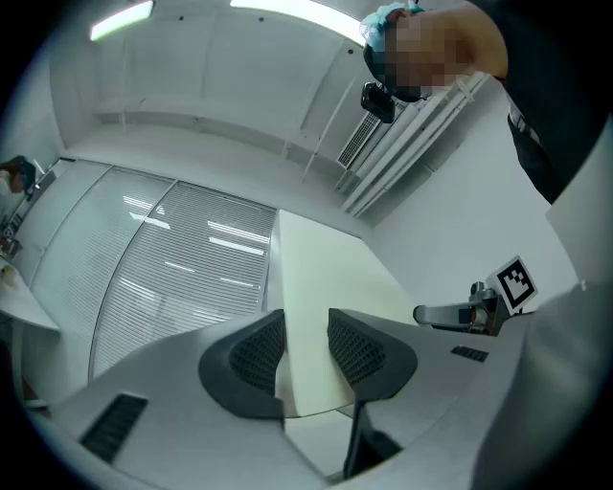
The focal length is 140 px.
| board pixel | (x=316, y=306) |
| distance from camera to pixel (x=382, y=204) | 204 centimetres |
